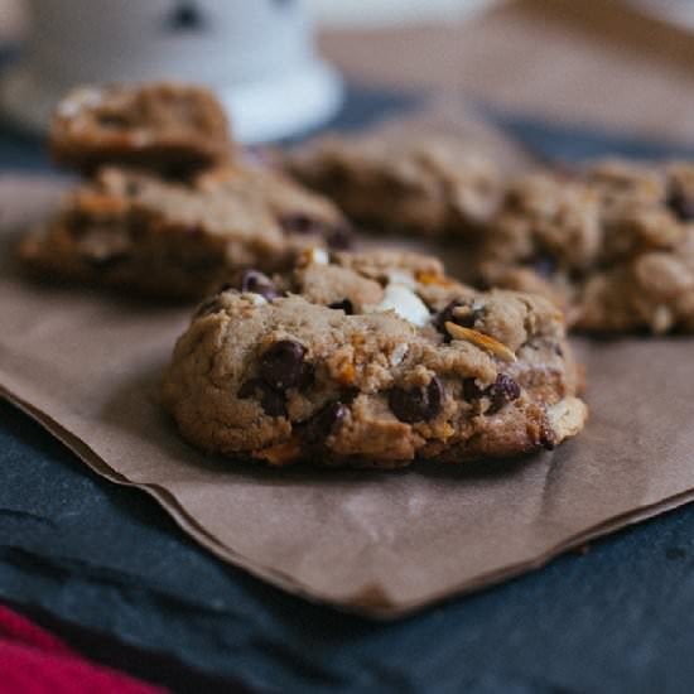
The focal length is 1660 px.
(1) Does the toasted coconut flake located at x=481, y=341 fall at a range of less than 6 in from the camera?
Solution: No.
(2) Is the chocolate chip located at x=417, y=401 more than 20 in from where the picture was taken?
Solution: No.
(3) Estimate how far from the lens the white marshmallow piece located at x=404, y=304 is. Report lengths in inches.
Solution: 12.1 in.
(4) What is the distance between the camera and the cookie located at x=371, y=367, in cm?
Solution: 28.8 cm.
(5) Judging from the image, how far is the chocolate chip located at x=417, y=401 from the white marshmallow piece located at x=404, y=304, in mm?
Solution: 28 mm.
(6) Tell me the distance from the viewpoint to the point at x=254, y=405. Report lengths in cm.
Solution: 28.9 cm.
